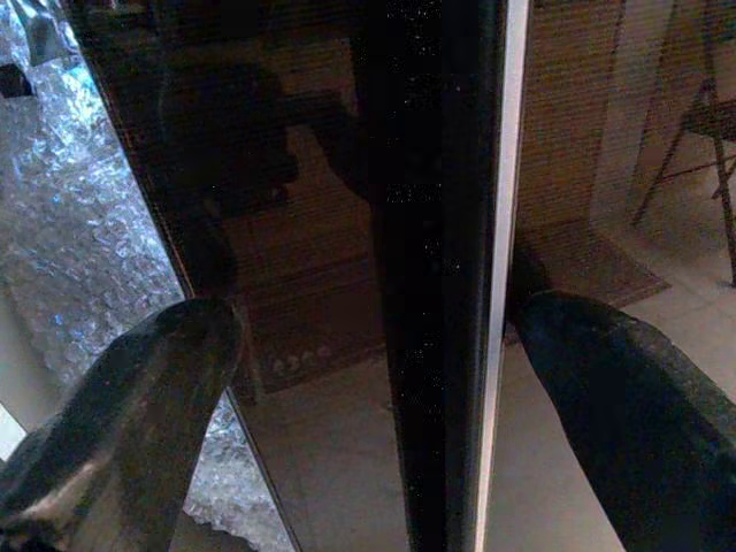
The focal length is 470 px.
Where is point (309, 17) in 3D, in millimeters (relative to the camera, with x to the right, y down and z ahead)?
(-10, -43, 77)

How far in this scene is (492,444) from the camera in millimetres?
123

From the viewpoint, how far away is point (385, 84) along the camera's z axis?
8.4 cm

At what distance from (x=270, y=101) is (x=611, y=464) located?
8.2 centimetres

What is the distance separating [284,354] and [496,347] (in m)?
0.053

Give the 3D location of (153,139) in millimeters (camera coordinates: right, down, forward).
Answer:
(-39, -24, 83)

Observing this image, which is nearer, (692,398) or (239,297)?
(692,398)

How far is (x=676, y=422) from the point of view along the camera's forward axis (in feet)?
0.200

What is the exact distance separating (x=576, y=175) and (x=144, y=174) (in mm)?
83

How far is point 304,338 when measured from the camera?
0.381 feet

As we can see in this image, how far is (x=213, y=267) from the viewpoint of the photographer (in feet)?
0.328

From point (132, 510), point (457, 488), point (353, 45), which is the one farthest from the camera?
point (457, 488)

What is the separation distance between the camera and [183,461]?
0.072 meters

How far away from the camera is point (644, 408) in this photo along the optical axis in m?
0.064

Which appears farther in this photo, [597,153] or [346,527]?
[346,527]

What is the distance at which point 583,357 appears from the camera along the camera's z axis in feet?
0.261

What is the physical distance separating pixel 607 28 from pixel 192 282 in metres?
0.093

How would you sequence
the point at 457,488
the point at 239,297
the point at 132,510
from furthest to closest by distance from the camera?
the point at 457,488
the point at 239,297
the point at 132,510

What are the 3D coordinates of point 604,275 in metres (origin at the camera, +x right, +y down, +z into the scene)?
(0.049, 0.001, 0.096)

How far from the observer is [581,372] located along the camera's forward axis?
0.078 metres

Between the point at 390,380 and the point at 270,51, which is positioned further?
the point at 390,380

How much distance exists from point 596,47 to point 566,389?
0.060 metres

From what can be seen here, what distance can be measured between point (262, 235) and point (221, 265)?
0.039ft
